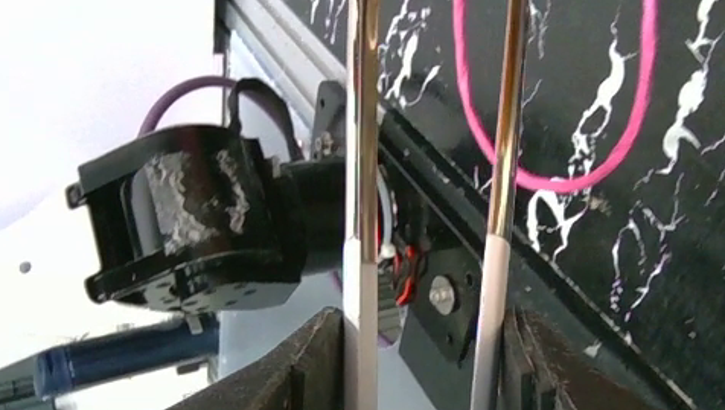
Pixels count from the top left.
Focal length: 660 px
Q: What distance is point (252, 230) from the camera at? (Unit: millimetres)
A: Approximately 302 millimetres
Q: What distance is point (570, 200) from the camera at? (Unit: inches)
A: Approximately 9.9 inches
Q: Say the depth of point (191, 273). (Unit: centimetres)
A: Approximately 29.9 centimetres
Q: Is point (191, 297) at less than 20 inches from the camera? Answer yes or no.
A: Yes
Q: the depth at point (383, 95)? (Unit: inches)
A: Approximately 15.0 inches
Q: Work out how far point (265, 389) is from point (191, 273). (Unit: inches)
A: Approximately 8.4 inches
